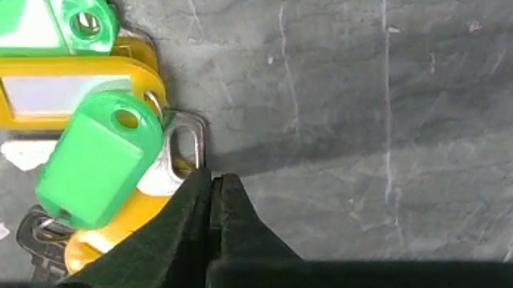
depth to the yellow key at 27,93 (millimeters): 134
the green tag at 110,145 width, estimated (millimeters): 21
